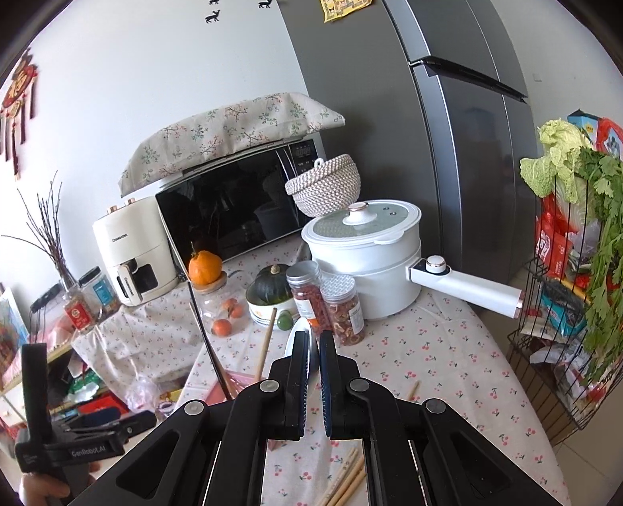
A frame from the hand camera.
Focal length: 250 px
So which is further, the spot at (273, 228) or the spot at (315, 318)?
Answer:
spot at (273, 228)
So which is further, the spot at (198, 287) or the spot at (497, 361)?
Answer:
spot at (198, 287)
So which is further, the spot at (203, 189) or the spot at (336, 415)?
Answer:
spot at (203, 189)
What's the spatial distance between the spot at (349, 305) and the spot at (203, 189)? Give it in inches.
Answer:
17.4
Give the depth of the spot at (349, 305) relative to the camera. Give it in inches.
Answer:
15.0
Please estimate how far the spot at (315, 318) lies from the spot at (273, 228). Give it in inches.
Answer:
12.9
